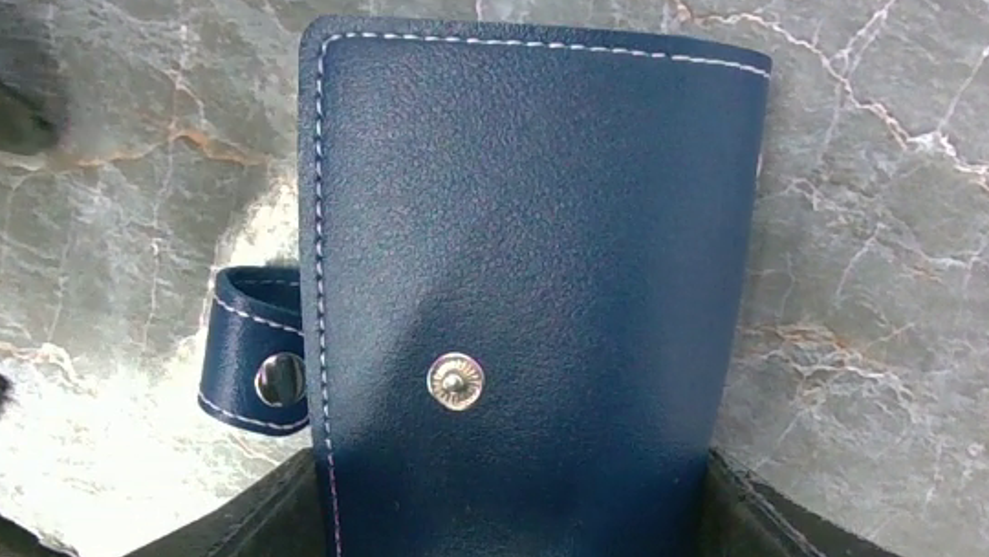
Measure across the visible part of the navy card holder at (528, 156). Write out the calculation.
Actual span ≈ 8.3 cm
Opposite edges: (223, 300), (722, 380)
Apparent span = √((722 − 223)² + (380 − 300)²) = 505 px
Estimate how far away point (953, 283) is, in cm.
14.3
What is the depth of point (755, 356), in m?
0.15
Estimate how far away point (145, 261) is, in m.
0.15
